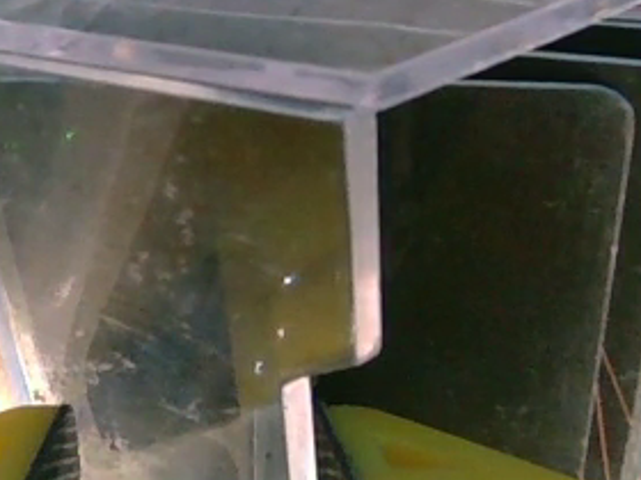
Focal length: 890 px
How far from pixel (56, 117) is pixel (598, 440), in millimetres? Number only. -> 61
What depth would a depth sensor at the camera report for pixel (165, 163), in millimetres? Number only. -> 73
From the camera, how far is pixel (145, 241), in millimetres? Number only. -> 79
How far is pixel (484, 392) from me, looking through this camera, in millimetres? Number only. -> 92
Pixel (587, 14) closer than 40 mm to the lens? (Y/N) -> N
distance camera pixel (56, 117)
Report lengths in millimetres. Number only. -> 74
Please report the distance between the lens and pixel (598, 440). Report lengths in millimetres. Number only. -> 95
Find the depth of pixel (62, 442). Report lengths in millimetres. Number only. -> 87
